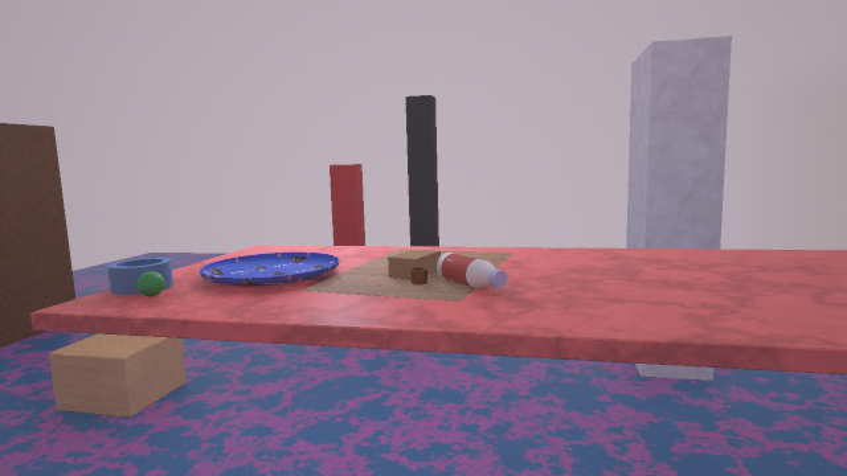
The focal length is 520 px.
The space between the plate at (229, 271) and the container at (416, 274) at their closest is 163 mm.
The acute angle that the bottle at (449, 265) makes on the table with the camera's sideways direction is 57°.
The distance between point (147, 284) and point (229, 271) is 206 mm.
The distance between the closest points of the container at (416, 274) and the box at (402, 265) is 10 mm.
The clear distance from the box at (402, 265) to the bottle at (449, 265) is 38 mm.
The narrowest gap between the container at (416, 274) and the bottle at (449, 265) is 20 mm.
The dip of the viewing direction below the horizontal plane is 8°.
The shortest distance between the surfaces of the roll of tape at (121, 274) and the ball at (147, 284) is 9 mm.
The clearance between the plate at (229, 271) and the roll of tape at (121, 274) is 47 mm.
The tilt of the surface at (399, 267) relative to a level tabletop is 90°.
